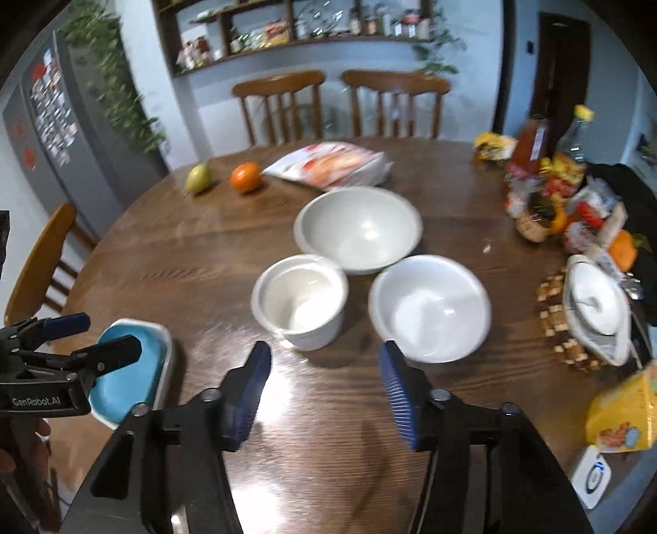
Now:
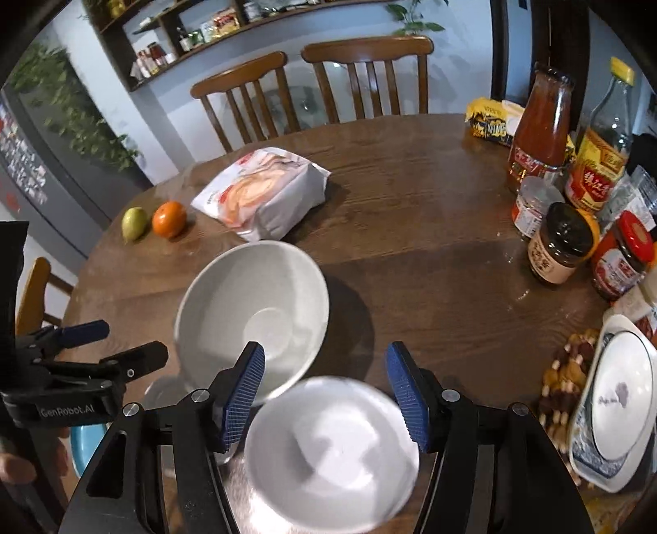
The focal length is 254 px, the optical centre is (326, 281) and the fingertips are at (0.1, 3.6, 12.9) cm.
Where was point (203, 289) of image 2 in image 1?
[314, 212]
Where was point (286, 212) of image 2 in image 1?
[366, 180]
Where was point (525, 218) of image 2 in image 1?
[513, 205]
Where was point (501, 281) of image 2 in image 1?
[497, 240]
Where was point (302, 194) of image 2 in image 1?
[378, 170]
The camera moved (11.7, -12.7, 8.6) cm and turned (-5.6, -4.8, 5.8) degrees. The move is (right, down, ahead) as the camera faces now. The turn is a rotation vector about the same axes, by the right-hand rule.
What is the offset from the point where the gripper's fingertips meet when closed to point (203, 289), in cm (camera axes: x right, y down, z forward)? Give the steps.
Match in image 1: (314, 212)
Lens distortion: too large to triangulate
Depth ≈ 22.1 cm
Right of the camera ≈ -11.7 cm
Down from the camera ≈ 0.8 cm
From the fingertips = (right, down, depth) - fingertips = (-11.7, 0.8, 22.1) - (0.1, 3.6, 12.9) = (-11.8, -2.8, 9.2) cm
Between the fingers? no
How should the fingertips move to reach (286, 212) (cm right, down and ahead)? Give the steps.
Match in image 1: (366, 180)
Lens distortion: small
With the camera's turn undone = (366, 180) rotated by (5.6, 4.8, -5.8) degrees = (378, 143)
Parallax in x = 378 - 286 = 92 px
Pixels from centre = 378 - 326 = 52 px
Depth = (focal length × move right - pixels from centre × move ahead) / parallax = (254 × 11.7 - 52 × 8.6) / 92 = (2971.8 - 447.2) / 92 = 2524.6 / 92 = 27.4 cm
Right of the camera ≈ -4.5 cm
Down from the camera ≈ -7.6 cm
From the fingertips = (right, down, depth) - fingertips = (-4.5, -7.6, 27.4) - (0.1, 3.6, 12.9) = (-4.6, -11.2, 14.5) cm
Between the fingers? no
